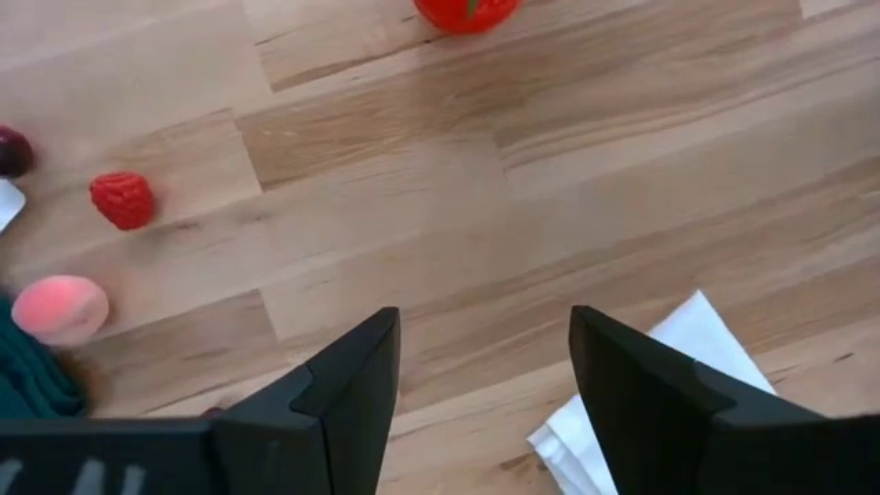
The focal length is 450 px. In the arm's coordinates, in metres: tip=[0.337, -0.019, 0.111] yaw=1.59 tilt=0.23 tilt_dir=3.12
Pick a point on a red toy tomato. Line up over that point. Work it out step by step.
Red toy tomato: at (459, 26)
Where the gripper would land: (467, 252)
Offset right in the picture ≈ -0.005 m
Offset up in the picture ≈ 0.101 m
Picture right, in the arm's axes = (cos(yaw), sin(yaw)) = (cos(1.59), sin(1.59)) = (-0.019, 1.000)
Picture up, in the arm's axes = (-sin(yaw), cos(yaw)) = (-1.000, -0.019)
Move = offset right × picture right + offset up × picture up = -0.005 × (-0.019, 1.000) + 0.101 × (-1.000, -0.019) = (-0.101, -0.007) m
Target = tip + move = (0.337, -0.019) + (-0.101, -0.007) = (0.236, -0.026) m
Distance to move = √((-0.101)² + (-0.007)²) = 0.101 m
Lined up before the move (within 0.02 m)? 0.101 ≥ 0.02, so no
